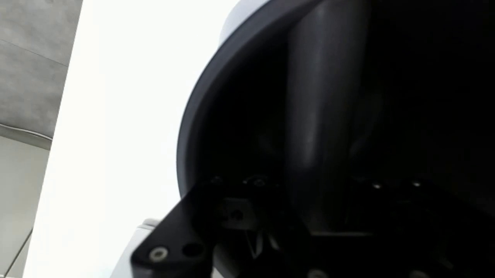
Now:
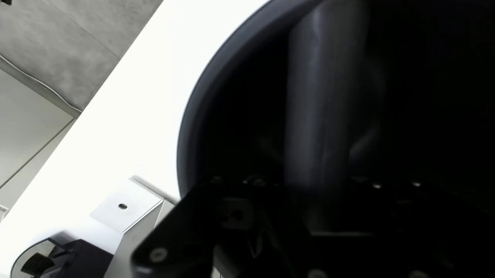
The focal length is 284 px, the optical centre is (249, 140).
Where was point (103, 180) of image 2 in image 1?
[110, 237]
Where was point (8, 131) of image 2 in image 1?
[8, 194]
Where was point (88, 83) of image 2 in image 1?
hidden
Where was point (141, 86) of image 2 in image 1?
[110, 103]
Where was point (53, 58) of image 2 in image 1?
[31, 101]
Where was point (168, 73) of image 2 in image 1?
[141, 73]
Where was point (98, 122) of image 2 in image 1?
[72, 170]
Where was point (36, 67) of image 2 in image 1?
[18, 116]
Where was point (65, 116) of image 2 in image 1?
hidden
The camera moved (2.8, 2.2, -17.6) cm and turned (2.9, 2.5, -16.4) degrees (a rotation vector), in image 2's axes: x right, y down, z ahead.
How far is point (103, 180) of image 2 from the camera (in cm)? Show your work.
Same point in image 1: (110, 237)
Lens distortion: small
Without the rotation = (110, 237) rotated by (-2.9, -2.5, 16.4) degrees = (67, 209)
Parallax in x = 67 − 103 = -36 px
Pixels from centre = 67 − 249 = -182 px
Depth = (focal length × move right − pixels from centre × move ahead) / parallax = (284 × 2.8 − (-182) × (-17.6)) / (-36) = (795.2 − 3203.2) / (-36) = -2408 / (-36) = 66.9 cm
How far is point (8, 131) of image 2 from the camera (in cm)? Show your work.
Same point in image 1: (8, 194)
Lens distortion: small
Without the rotation = (8, 194) rotated by (-2.9, -2.5, 16.4) degrees = (-23, 136)
Parallax in x = -23 − 8 = -31 px
Pixels from centre = -23 − 249 = -272 px
Depth = (focal length × move right − pixels from centre × move ahead) / parallax = (284 × 2.8 − (-272) × (-17.6)) / (-31) = (795.2 − 4787.2) / (-31) = -3992 / (-31) = 128.8 cm
